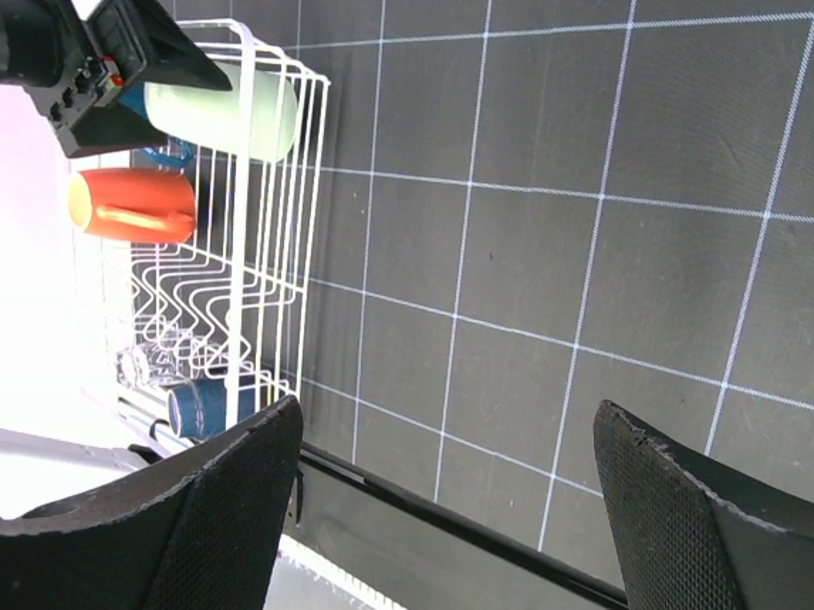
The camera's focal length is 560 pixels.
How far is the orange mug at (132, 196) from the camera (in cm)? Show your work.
Real span ≈ 7.5 cm
Endpoints: (132, 168), (132, 241)
Span in the image = 241 − 168 = 73 px
Distance = focal length × real span / span in the image = 560 × 7.5 / 73 = 57.5 cm
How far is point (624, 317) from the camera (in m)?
0.392
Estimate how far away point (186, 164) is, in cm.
59.3
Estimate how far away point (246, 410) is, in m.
0.579
